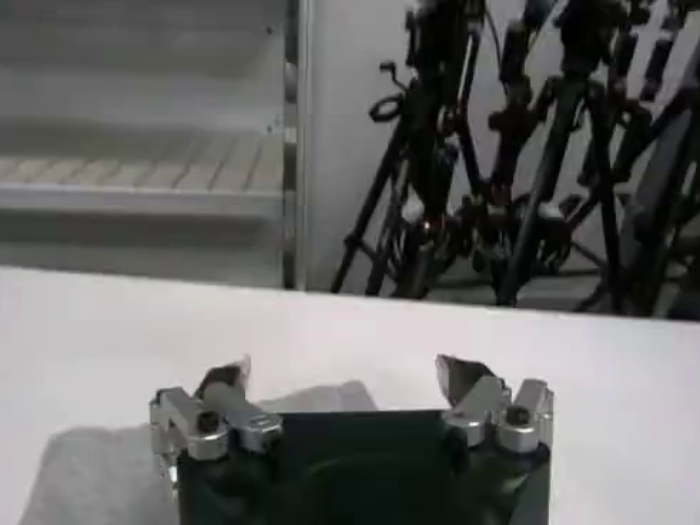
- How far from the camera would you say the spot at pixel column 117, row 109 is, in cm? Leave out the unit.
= 101.6
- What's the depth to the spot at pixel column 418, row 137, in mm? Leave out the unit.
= 803
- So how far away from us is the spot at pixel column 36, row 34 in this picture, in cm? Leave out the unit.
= 94.3
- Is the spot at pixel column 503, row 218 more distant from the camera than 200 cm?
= No
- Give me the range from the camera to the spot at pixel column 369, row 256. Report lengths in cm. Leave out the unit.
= 119.0
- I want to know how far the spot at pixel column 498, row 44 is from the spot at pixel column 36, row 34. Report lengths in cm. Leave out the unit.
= 101.9
